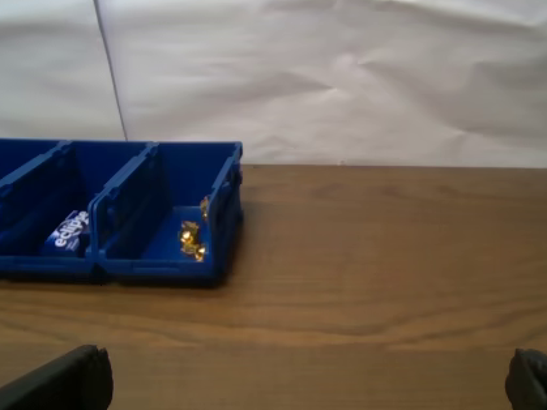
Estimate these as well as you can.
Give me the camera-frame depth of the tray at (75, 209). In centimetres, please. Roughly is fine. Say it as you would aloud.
Forty-nine centimetres

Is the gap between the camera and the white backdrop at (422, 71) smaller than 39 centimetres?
No

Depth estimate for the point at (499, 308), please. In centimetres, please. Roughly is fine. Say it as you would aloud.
Thirty-four centimetres

